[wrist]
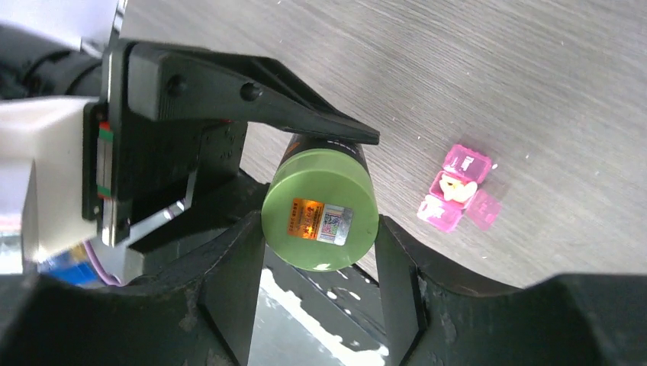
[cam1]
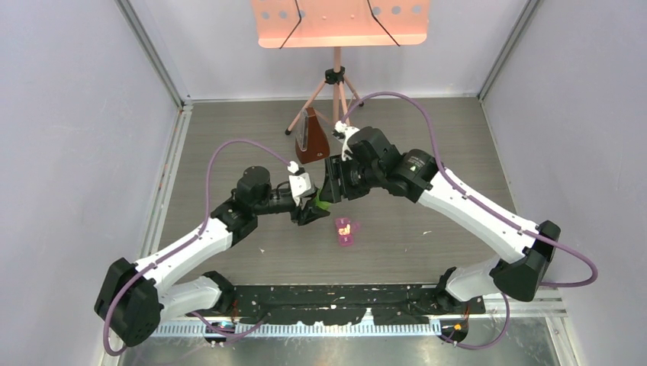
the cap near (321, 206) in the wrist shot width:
0.047 m
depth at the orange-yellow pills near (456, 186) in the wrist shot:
0.328 m
